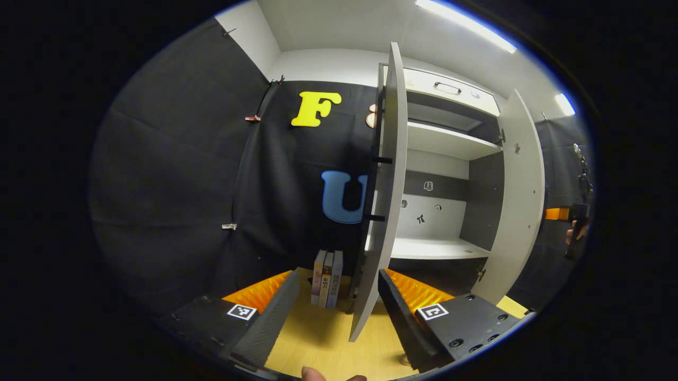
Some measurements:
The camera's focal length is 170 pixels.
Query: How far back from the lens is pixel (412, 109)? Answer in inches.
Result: It's roughly 23.2 in from the lens.
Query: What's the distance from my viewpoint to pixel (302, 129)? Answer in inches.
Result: About 37.4 in from the camera.
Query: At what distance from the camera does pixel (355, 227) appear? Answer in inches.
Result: Somewhere near 38.1 in.
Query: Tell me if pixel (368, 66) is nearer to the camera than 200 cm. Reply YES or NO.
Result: YES.
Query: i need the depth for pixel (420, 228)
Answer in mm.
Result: I'd estimate 710 mm.
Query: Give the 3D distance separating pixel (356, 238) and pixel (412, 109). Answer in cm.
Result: 83.8 cm
